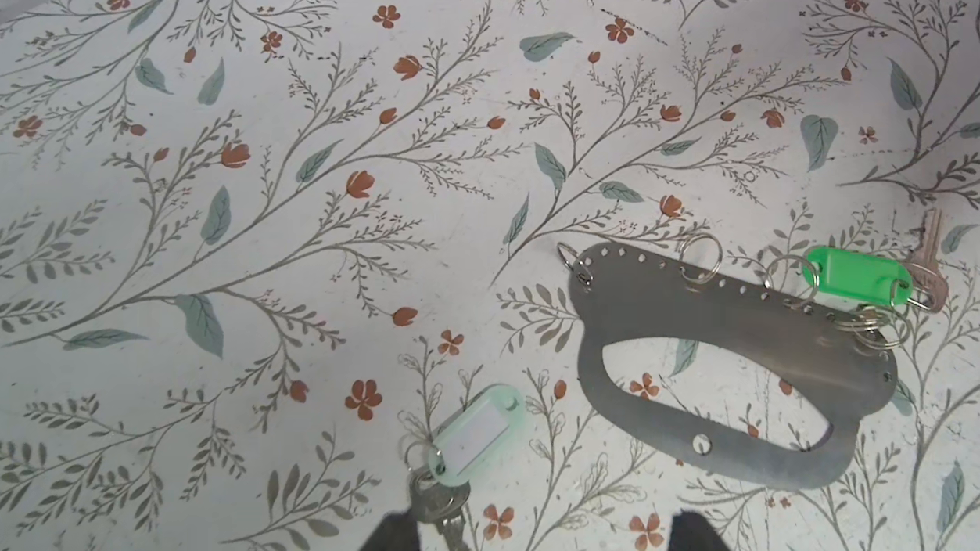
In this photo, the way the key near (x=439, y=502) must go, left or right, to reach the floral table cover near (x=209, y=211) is left.
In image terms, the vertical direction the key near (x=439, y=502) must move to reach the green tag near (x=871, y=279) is up.
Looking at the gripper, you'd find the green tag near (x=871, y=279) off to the right in this shot.
